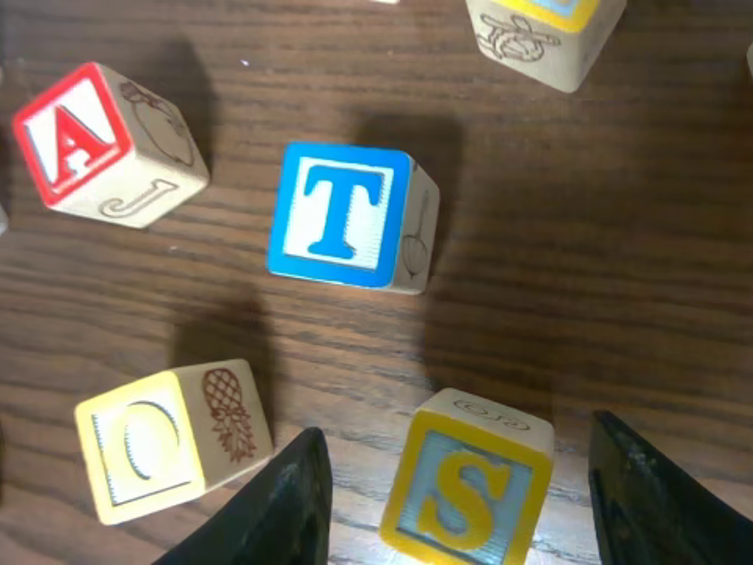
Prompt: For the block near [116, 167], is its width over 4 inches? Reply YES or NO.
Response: NO

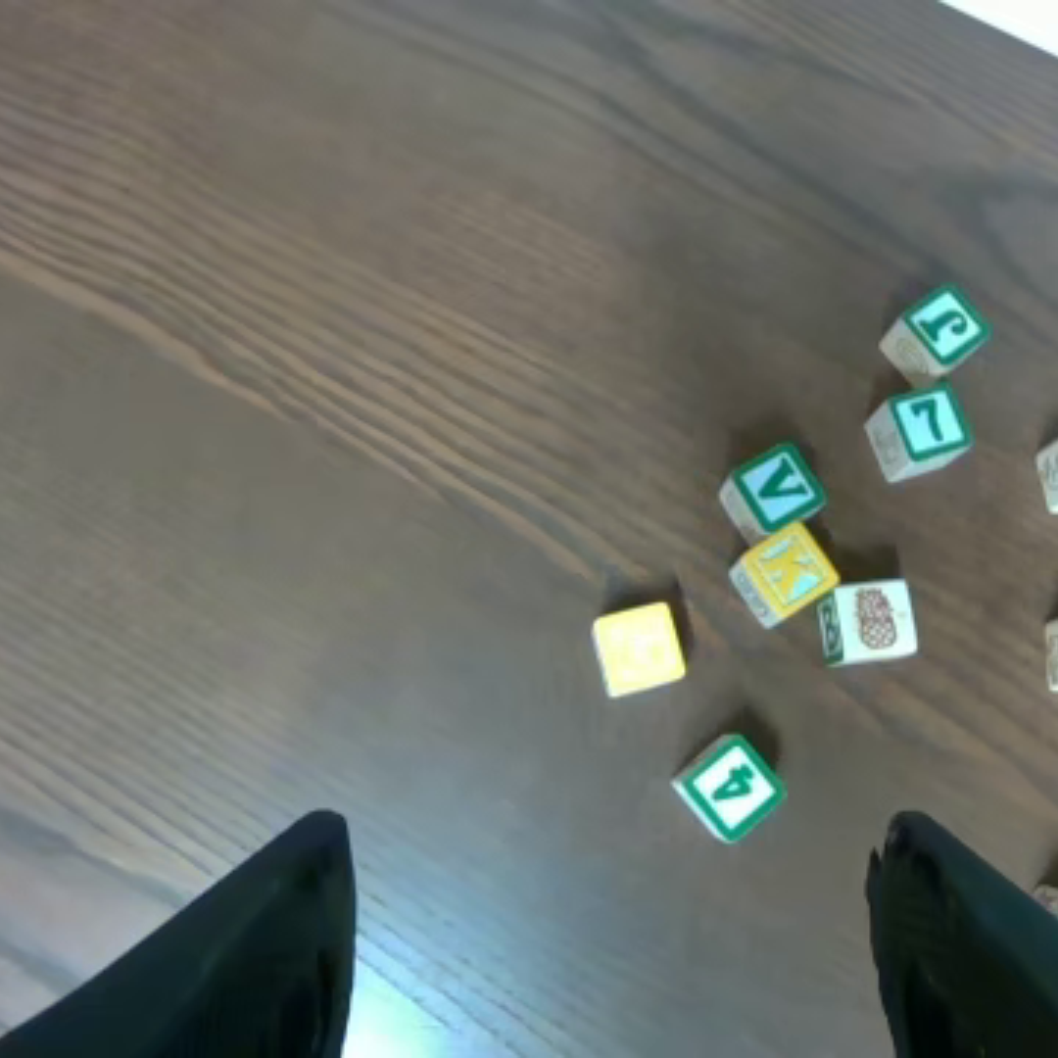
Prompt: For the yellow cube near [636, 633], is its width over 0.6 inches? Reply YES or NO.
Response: YES

